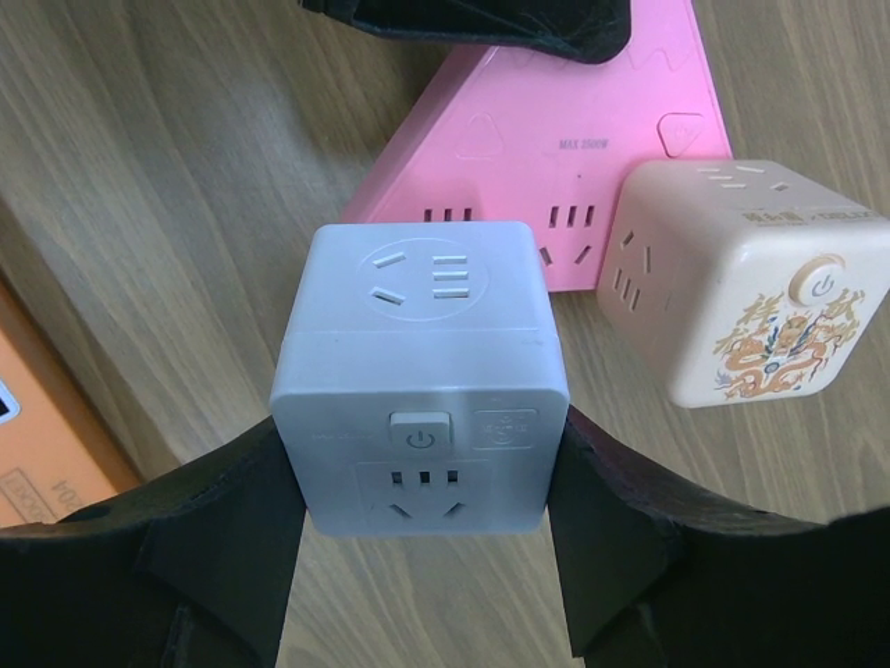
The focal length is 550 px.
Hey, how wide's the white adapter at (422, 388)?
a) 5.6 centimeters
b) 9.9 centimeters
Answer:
a)
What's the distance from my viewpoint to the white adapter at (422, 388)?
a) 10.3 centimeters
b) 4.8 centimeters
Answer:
a)
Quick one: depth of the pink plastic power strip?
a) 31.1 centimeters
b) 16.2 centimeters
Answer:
b)
